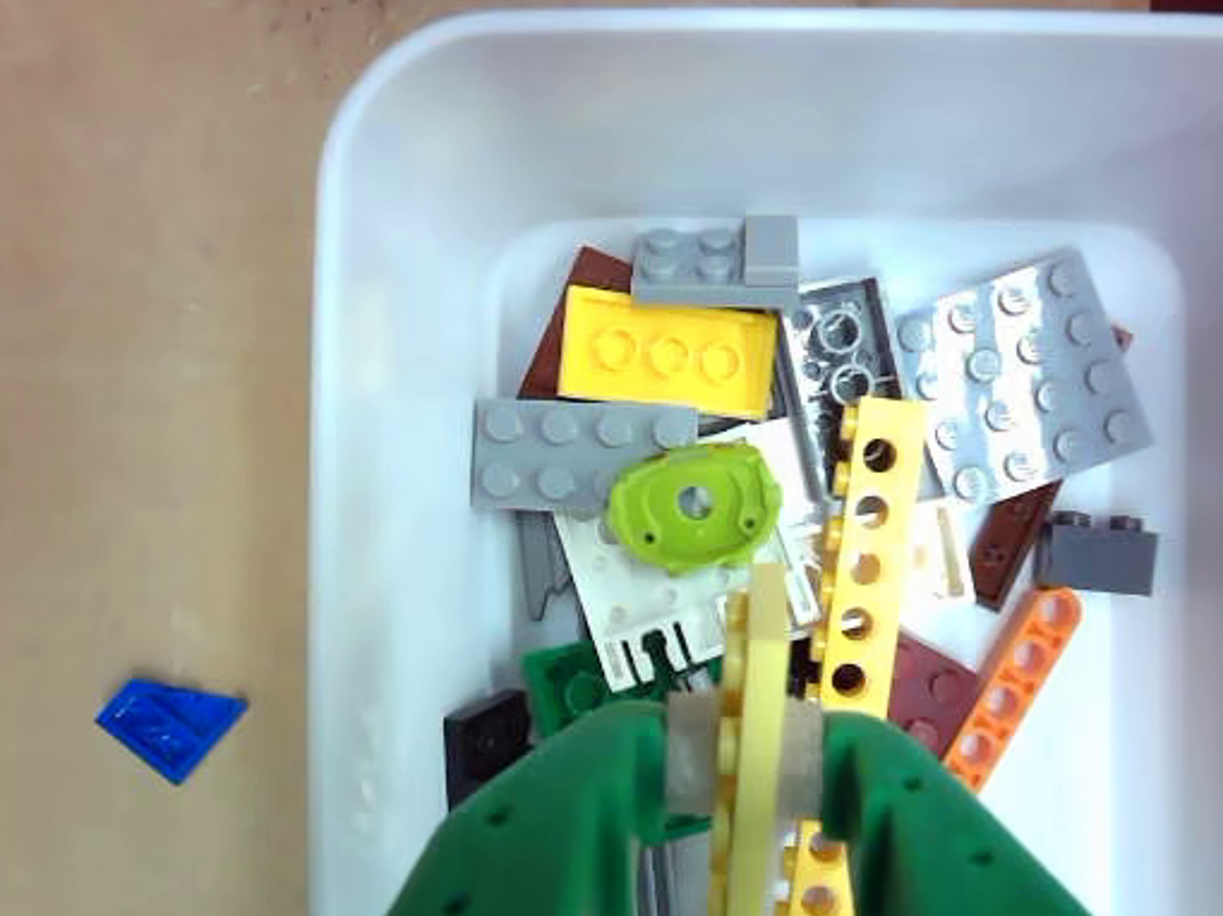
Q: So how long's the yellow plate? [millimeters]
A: 54mm
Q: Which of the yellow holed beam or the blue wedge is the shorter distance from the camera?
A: the yellow holed beam
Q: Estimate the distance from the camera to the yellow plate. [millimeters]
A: 206mm
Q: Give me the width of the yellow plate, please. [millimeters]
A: 23mm
